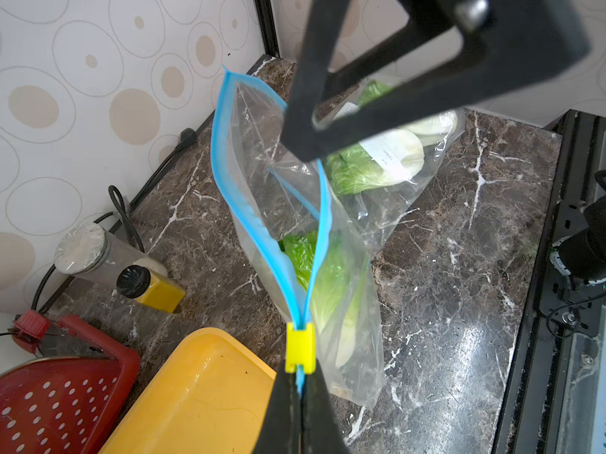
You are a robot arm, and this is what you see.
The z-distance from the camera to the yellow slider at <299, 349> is 8 cm.
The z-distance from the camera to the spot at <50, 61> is 38 cm.
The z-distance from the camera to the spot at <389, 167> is 43 cm.
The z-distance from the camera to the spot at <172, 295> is 41 cm.
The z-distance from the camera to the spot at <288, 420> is 7 cm.
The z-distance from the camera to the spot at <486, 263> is 41 cm.
